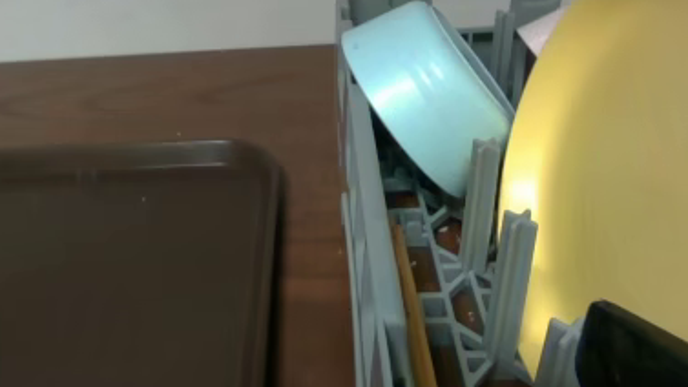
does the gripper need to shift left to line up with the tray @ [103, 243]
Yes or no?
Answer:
Yes.
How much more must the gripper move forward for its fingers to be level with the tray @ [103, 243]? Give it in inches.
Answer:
Still 9.2in.
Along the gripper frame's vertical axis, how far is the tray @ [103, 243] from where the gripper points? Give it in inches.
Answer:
Shift 5.4in down.
